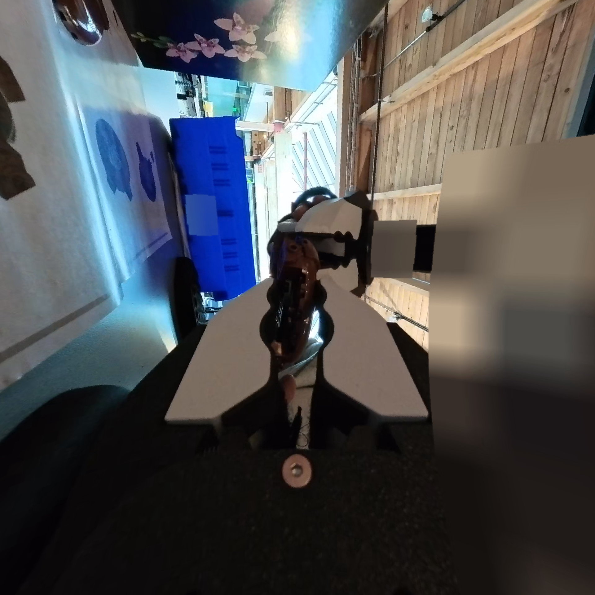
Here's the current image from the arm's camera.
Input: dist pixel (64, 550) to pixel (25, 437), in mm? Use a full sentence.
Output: The straight-line distance between pixel (64, 550) and pixel (25, 437) is 34 mm.
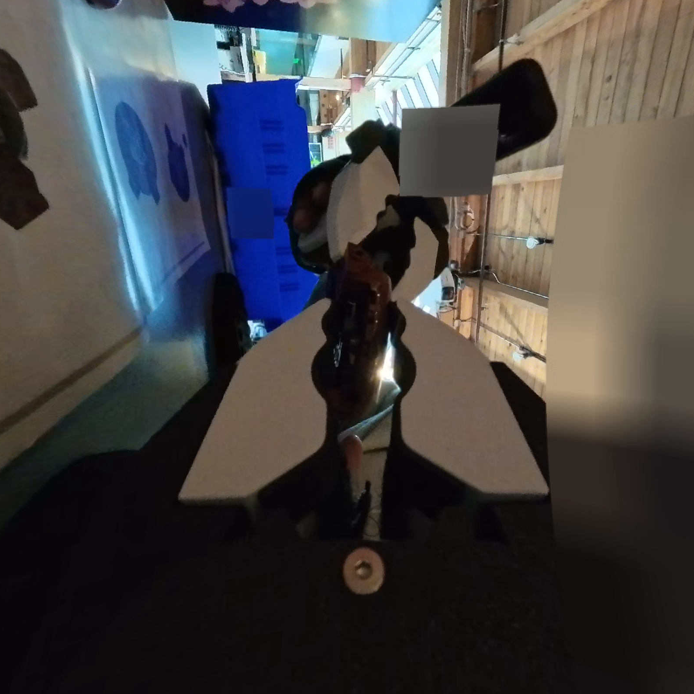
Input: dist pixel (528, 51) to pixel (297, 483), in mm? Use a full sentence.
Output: The straight-line distance between pixel (528, 51) and pixel (297, 483) is 4685 mm.
